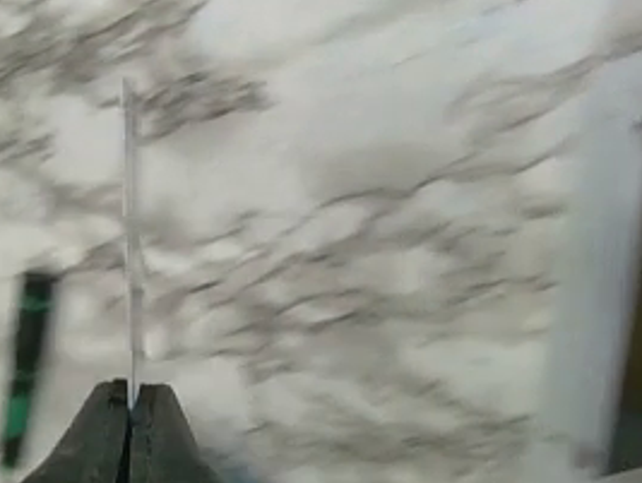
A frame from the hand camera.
If I'm looking through this camera, how far away is the spot at (513, 407), in centimetres? Number only.
32.0

What's the range from the camera to the spot at (347, 431), in centimetres? Number only.
35.0

How far is the spot at (186, 49) from me, looking through this camera, in centimetres? Number only.
39.7

Find the distance between the spot at (575, 181) and the spot at (186, 49). Use centimetres. Number only.
17.1

Depth check: is the spot at (462, 318) in front of the spot at (195, 15) from the camera's point of view? True or false?
True

What distance separates the spot at (575, 181) from the camera, in centimetres? Number only.
31.5

If you measured straight from the spot at (195, 15) to the spot at (539, 8) with a ruler, what would you get, in centimetres? Number only.
14.3

How long would a straight line from the spot at (513, 407) to the spot at (462, 318) be, in centimetres? Number only.
3.4

